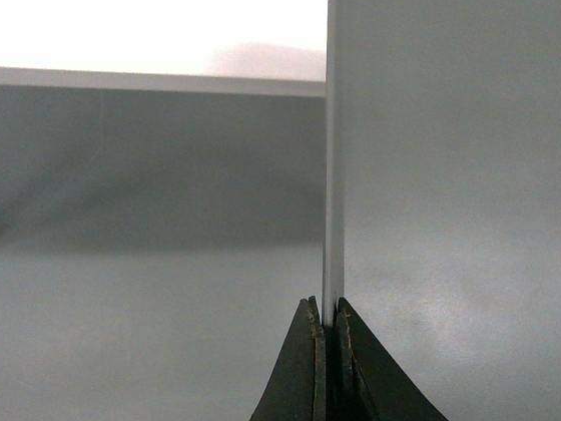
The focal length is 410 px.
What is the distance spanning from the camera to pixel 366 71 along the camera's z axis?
0.402 ft

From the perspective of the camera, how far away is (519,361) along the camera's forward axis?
0.111 meters

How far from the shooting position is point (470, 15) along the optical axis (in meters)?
0.132

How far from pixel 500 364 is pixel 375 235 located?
0.164ft

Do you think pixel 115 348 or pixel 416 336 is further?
pixel 115 348

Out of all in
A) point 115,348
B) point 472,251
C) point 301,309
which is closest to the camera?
point 301,309

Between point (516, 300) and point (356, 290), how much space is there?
0.049m

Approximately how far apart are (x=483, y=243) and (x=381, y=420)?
0.072 meters

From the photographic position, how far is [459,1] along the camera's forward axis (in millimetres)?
132

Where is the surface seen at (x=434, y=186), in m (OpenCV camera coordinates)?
(0.045, -0.007, 0.118)

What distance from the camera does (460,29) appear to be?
129mm

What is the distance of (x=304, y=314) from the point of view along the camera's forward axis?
8.7cm

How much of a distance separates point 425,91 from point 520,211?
4.6 cm

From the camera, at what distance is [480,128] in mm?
125

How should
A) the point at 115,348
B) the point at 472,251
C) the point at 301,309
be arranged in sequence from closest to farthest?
the point at 301,309, the point at 472,251, the point at 115,348

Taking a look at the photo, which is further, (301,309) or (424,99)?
(424,99)

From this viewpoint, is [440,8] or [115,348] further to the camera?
[115,348]

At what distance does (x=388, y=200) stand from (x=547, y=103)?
67 millimetres

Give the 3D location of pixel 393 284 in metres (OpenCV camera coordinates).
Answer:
(0.030, 0.020, 0.108)

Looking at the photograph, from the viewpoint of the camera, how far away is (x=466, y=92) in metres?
0.124

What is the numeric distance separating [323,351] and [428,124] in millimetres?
78

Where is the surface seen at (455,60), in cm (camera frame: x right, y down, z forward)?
(5.4, -4.6, 12.5)

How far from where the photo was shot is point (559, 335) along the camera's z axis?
11.4 cm
